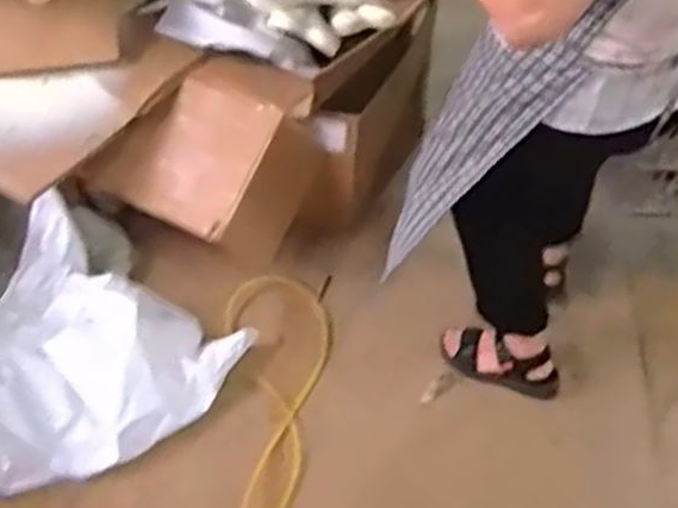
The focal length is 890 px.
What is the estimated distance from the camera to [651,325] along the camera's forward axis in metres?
1.92

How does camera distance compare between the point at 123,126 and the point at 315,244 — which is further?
the point at 315,244

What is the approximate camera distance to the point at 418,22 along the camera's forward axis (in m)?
2.15

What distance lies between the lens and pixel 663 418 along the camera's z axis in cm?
174.6

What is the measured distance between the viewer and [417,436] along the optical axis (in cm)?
176.9

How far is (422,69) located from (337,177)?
0.63 metres

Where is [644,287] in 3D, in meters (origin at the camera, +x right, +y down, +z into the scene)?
(0.655, 0.073, 1.975)

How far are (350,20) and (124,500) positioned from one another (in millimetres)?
1157

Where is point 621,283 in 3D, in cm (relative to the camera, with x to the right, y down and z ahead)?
(60.8, 6.5, 197.8)

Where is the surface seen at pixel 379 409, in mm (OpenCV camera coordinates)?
(79, 318, 1812)

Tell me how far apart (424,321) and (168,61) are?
2.542 feet

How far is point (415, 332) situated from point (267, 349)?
0.31 meters

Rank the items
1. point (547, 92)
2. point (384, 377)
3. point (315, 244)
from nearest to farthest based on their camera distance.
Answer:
point (547, 92), point (384, 377), point (315, 244)

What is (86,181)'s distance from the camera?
1890 millimetres

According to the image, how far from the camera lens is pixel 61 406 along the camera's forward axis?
5.436 ft

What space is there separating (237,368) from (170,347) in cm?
17.1

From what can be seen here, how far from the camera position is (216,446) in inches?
64.83

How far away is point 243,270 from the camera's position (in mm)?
1953

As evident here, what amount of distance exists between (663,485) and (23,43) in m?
1.54

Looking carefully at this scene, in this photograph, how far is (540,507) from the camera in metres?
1.63

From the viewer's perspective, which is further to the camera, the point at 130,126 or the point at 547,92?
the point at 130,126

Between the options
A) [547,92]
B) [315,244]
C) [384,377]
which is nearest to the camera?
[547,92]

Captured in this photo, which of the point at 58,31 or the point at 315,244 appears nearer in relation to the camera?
the point at 58,31
